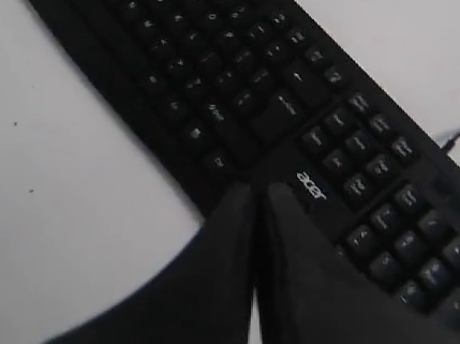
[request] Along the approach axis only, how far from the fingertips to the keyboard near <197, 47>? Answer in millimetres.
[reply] 247mm from the fingertips.
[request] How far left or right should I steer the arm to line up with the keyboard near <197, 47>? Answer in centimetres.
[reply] Looks like 3.4cm to the left.
